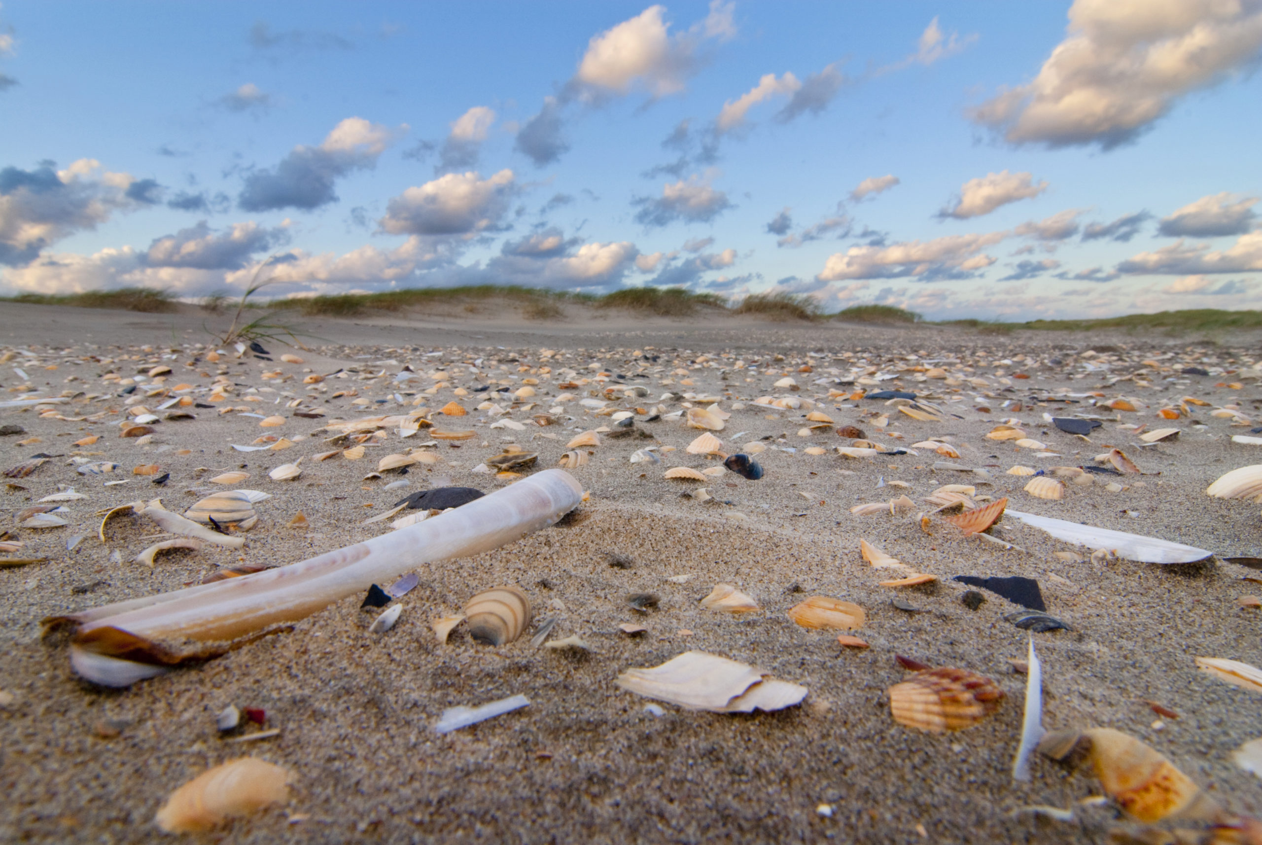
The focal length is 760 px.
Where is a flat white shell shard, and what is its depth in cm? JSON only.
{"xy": [1114, 541], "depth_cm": 25.0}
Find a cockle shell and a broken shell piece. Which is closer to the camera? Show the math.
Cockle shell: at (1134, 775), depth ≈ 13.3 cm
Broken shell piece: at (712, 684), depth ≈ 15.9 cm
Comparison: 13.3 < 15.9
Answer: cockle shell
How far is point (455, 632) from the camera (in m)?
0.182
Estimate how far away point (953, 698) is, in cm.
15.4
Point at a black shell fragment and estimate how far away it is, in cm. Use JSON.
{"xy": [440, 498], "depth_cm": 28.7}
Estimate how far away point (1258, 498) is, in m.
0.289
